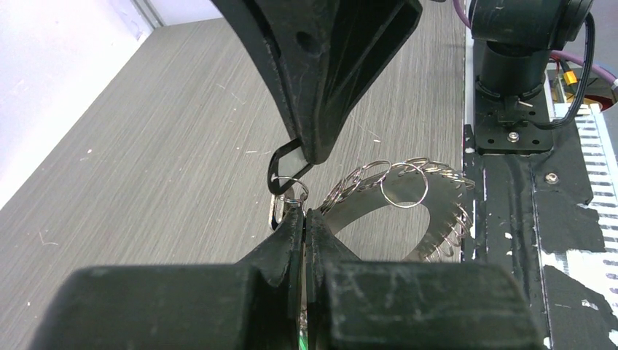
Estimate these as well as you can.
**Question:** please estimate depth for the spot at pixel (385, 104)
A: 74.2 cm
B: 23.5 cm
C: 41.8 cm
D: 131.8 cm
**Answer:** C

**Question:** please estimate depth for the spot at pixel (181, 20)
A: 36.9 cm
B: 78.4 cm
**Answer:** B

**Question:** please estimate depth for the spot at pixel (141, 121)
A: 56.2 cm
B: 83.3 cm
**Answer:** A

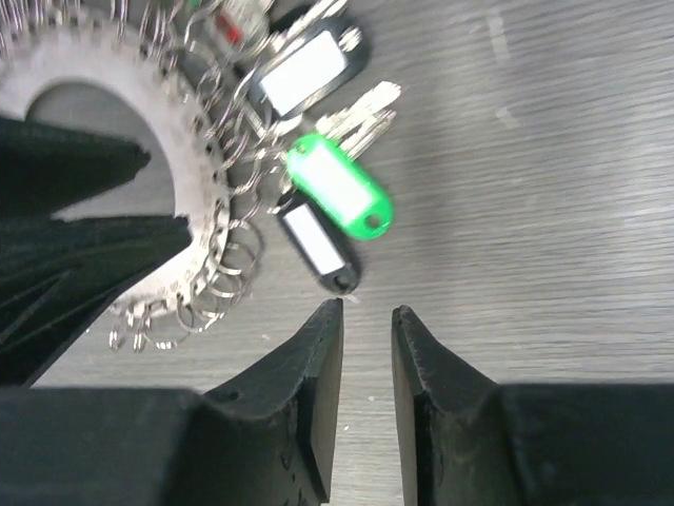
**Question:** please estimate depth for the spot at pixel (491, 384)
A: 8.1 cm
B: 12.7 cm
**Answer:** A

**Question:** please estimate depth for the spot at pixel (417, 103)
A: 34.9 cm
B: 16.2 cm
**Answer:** B

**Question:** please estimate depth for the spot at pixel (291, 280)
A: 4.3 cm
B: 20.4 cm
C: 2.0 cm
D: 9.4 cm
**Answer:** B

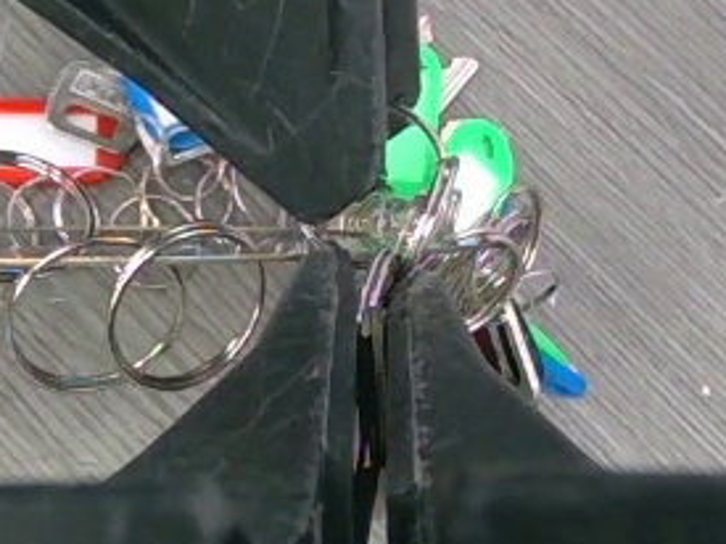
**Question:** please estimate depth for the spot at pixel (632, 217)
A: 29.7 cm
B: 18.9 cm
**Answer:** A

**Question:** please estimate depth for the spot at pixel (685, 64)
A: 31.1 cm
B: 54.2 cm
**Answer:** A

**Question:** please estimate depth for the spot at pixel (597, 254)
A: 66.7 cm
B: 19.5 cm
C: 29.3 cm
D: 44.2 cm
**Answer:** C

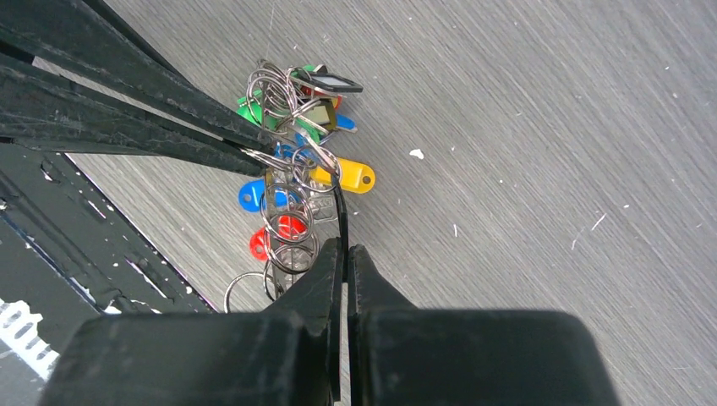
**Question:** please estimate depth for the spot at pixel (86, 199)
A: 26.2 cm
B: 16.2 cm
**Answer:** A

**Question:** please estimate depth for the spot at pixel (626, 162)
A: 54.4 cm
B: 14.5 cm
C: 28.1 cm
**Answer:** C

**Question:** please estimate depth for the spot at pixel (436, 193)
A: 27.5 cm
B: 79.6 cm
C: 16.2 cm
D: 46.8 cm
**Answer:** A

